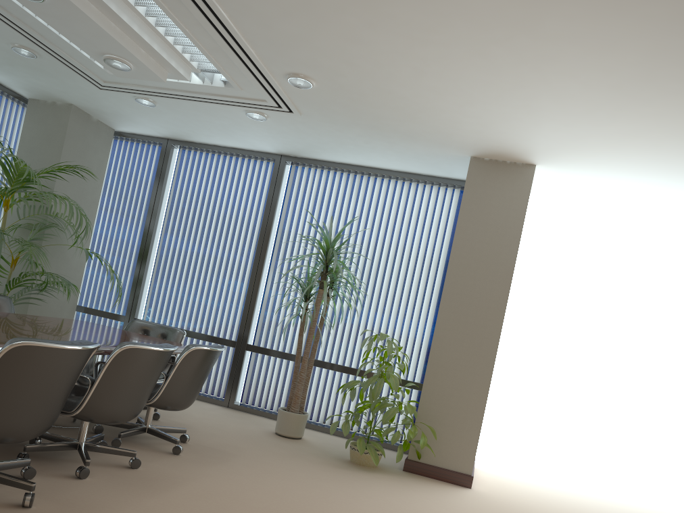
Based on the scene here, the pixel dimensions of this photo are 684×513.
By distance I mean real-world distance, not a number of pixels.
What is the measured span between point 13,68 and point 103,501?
479 cm

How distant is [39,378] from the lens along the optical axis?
9.18 ft

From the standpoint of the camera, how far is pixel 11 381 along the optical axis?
8.87 ft

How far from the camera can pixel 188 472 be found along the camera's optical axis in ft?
13.1

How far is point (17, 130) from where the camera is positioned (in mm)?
7252

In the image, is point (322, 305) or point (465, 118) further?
point (322, 305)

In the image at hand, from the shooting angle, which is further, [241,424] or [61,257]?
[61,257]

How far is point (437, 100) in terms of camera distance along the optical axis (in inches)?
184

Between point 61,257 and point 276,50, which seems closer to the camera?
point 276,50

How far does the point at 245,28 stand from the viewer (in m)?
4.20

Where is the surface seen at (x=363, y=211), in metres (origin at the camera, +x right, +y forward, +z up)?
(0.25, 6.96, 0.51)

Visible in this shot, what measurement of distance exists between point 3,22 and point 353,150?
3252 mm

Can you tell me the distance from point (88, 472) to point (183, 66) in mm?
3226

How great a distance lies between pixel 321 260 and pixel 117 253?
10.3 feet

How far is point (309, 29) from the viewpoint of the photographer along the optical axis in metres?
4.02

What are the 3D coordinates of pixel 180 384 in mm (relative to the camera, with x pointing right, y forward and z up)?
(-1203, 4352, -947)

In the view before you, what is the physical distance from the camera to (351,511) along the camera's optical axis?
387cm

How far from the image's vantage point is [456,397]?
5.44m

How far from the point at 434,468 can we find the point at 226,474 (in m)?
2.13

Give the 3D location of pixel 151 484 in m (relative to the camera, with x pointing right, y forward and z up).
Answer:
(-1.19, 3.59, -1.42)

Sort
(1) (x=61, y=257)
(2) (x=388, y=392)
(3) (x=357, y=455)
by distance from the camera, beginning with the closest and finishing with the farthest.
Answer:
(3) (x=357, y=455)
(2) (x=388, y=392)
(1) (x=61, y=257)

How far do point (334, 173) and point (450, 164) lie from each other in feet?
5.06

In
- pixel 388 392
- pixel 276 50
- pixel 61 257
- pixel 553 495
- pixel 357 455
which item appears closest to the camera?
pixel 276 50
